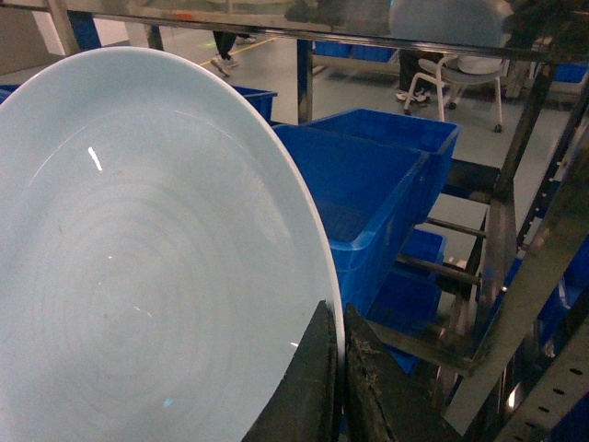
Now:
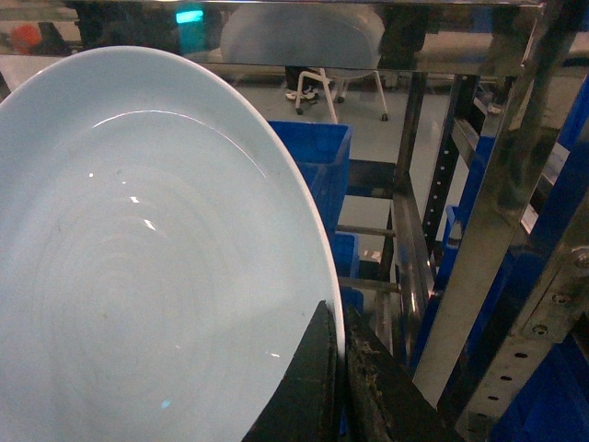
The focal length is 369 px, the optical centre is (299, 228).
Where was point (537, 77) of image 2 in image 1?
out of view
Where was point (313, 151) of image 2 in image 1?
[417, 146]
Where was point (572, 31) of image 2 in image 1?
out of view
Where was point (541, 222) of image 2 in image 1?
out of view
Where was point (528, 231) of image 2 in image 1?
out of view
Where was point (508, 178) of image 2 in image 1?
out of view
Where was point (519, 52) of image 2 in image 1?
out of view
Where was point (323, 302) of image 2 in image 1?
on the gripper
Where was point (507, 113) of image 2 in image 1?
out of view
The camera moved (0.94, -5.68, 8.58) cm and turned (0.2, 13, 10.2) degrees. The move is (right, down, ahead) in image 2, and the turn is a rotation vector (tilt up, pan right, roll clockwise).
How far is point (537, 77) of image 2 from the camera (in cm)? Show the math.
Match in image 1: out of view, so can't triangulate
Estimated depth ≈ 21.6 cm
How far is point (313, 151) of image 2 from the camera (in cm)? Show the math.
Match in image 1: (417, 146)
Lens distortion: small
Without the rotation = (417, 146) rotated by (-0.2, -13, -10.2) degrees = (315, 139)
Disparity in y = 139 - 151 = -12 px
Pixels from centre = 139 - 228 = -89 px
Depth = (focal length × move down - pixels from centre × move ahead) / disparity = (369 × (-5.68) - (-89) × 8.58) / (-12) = (-2095.92 - (-763.62)) / (-12) = -1332.3 / (-12) = 111.0 cm
